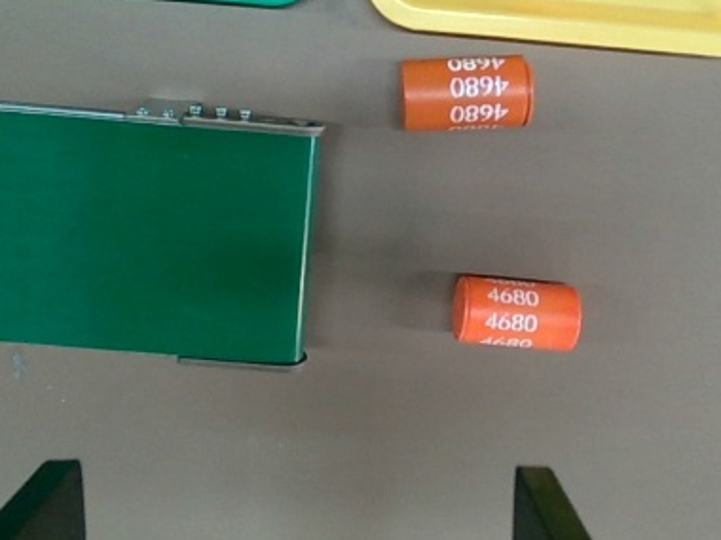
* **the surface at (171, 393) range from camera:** 56.5cm
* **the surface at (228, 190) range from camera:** 43.4cm
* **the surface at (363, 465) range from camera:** 59.2cm
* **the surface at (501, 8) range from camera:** 45.0cm
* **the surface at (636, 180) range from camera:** 50.7cm
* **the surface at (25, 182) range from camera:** 42.8cm
